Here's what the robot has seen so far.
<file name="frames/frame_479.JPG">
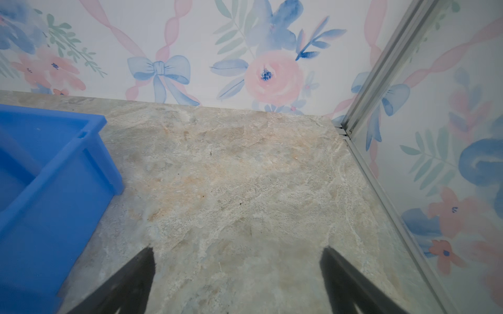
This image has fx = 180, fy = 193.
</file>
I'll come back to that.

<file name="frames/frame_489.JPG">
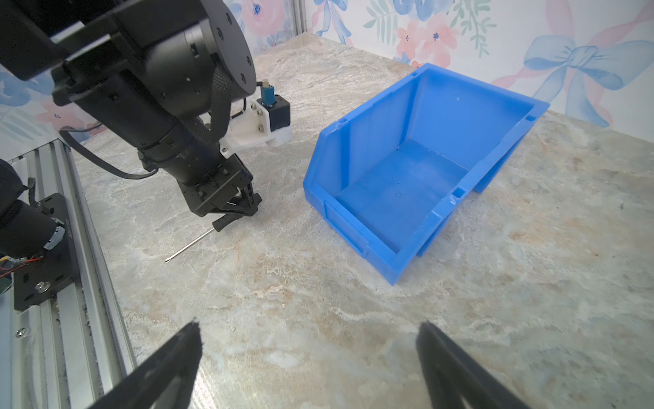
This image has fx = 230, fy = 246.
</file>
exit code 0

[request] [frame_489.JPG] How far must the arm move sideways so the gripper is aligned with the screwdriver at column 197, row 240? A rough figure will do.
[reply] 16 centimeters to the left
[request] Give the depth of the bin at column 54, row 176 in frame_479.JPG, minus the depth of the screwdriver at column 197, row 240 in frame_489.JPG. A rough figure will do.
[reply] -17 centimeters
